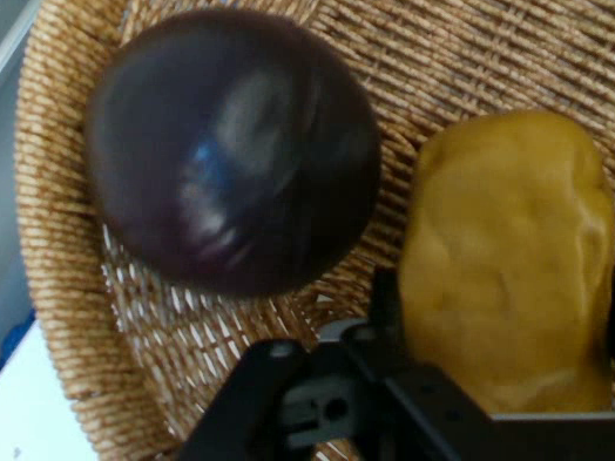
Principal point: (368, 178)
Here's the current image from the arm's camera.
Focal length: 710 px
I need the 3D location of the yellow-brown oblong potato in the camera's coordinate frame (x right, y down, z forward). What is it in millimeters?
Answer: (33, 18, 165)
